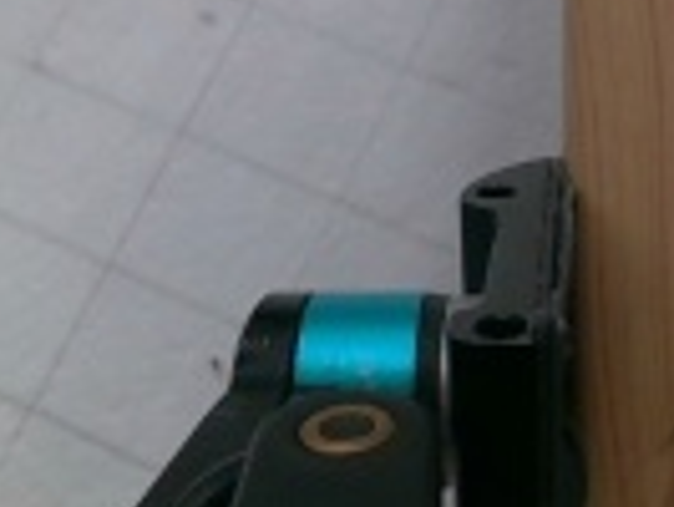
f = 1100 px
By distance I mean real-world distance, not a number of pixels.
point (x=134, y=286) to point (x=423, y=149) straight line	41 mm
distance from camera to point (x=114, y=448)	145 mm
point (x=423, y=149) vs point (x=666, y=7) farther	point (x=423, y=149)
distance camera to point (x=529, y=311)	71 mm
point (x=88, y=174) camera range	155 mm
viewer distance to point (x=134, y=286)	150 mm
